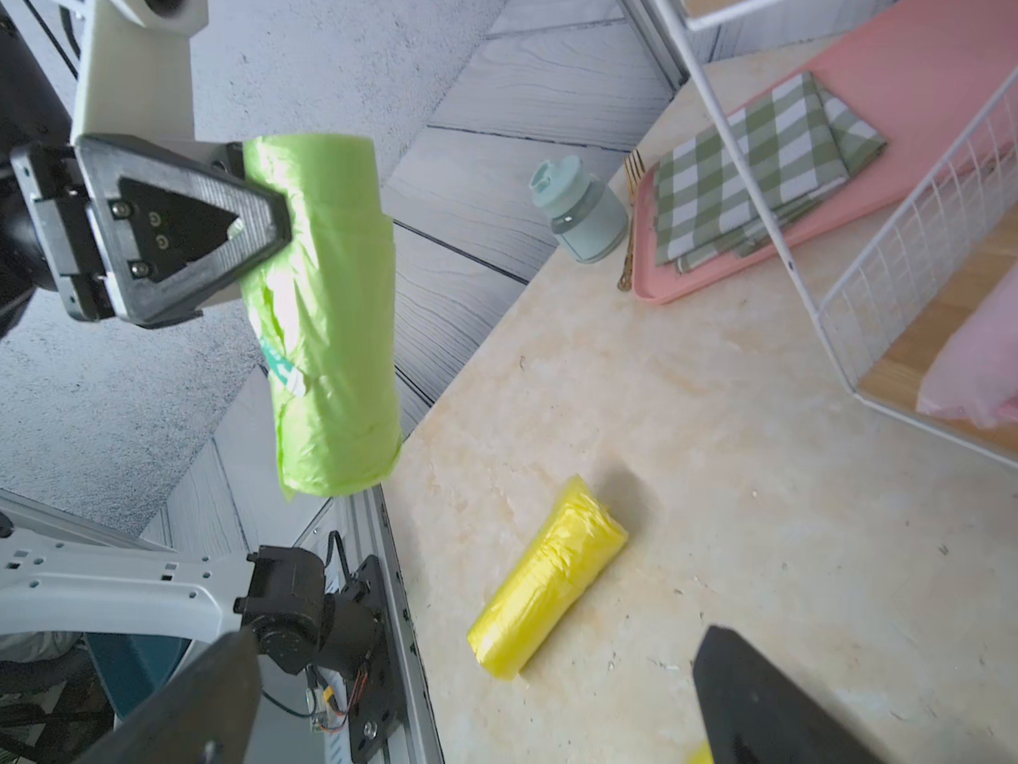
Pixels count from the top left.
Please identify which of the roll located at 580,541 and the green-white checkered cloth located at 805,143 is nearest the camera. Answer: The roll
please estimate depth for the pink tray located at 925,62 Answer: 35.7 cm
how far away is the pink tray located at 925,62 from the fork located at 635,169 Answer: 26.2 cm
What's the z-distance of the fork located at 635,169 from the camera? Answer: 57.0 cm
